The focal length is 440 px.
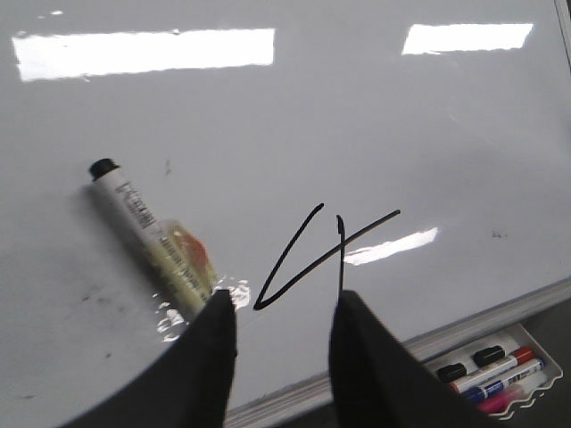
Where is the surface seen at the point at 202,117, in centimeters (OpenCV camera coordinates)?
(-5.3, -5.0, 28.0)

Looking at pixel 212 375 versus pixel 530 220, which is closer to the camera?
pixel 212 375

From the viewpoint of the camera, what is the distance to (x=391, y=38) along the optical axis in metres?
0.359

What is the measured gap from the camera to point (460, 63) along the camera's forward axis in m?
0.394

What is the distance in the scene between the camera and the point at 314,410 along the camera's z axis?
0.950 feet

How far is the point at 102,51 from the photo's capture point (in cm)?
25.5

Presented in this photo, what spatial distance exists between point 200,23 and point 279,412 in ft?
0.827

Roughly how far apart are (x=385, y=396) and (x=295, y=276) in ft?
0.756

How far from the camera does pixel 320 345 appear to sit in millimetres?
301

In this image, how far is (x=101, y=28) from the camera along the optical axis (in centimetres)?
25.6

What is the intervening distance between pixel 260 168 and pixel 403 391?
232 mm

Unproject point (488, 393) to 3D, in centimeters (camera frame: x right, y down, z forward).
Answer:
(22.8, 22.3, 50.1)

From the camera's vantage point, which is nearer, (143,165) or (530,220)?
(143,165)

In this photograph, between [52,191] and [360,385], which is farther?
[52,191]

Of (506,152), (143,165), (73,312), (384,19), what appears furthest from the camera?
(506,152)

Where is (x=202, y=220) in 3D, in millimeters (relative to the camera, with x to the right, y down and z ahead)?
(-52, 15, 273)

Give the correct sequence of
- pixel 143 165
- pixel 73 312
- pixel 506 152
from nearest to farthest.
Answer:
pixel 73 312, pixel 143 165, pixel 506 152

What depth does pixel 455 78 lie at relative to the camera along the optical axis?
1.276 feet

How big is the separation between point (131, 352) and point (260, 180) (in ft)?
0.422

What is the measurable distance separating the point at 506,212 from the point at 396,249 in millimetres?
132

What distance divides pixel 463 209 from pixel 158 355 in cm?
26.8

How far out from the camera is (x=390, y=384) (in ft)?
0.239

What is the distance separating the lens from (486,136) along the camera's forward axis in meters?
0.400
